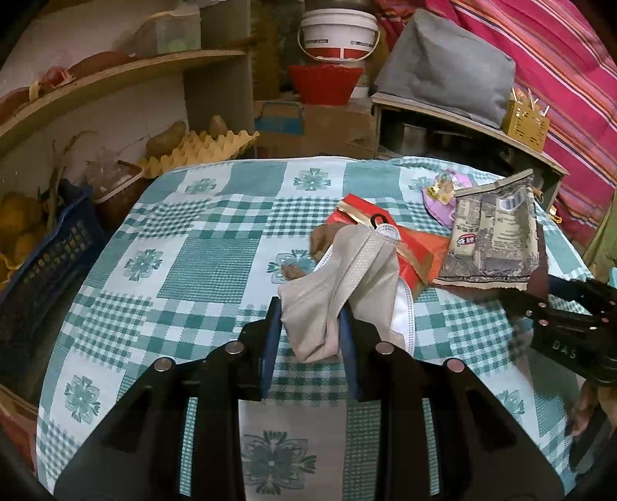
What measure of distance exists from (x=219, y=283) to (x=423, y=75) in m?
0.879

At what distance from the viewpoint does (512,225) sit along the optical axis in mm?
147

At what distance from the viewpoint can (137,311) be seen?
0.524ft

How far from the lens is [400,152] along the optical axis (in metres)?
0.759

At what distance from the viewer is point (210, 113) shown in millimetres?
632

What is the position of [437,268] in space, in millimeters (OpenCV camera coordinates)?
(118, 21, 195)

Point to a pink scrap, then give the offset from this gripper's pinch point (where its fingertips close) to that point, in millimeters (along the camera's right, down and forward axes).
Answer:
(440, 197), offset (157, -92, 119)

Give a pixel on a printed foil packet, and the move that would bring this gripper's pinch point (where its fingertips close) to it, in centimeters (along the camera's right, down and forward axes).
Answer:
(498, 235), offset (16.1, -4.3, 2.4)

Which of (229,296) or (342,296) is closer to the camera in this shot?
(342,296)

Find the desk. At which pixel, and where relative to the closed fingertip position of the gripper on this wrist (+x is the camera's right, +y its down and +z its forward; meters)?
(208, 270), offset (-0.088, -0.013, 0.066)

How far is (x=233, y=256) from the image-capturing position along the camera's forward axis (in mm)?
210

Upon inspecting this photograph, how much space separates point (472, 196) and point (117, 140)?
0.738 meters

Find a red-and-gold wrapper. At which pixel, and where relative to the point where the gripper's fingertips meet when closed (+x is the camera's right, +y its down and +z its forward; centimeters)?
(413,249), offset (8.4, -3.1, 4.8)

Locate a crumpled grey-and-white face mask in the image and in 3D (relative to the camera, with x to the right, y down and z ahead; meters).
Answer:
(343, 285), at (0.017, 0.019, 0.111)

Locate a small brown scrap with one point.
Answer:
(295, 270)

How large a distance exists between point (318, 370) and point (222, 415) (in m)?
0.100

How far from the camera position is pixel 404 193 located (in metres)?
0.293

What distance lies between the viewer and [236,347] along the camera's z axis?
77 millimetres

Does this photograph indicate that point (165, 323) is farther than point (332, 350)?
Yes

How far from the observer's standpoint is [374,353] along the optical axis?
7.4cm

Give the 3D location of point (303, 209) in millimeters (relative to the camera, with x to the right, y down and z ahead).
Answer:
(-6, -41, 265)

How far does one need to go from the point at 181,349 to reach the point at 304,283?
0.351 feet

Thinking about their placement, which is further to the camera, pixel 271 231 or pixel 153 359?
pixel 271 231
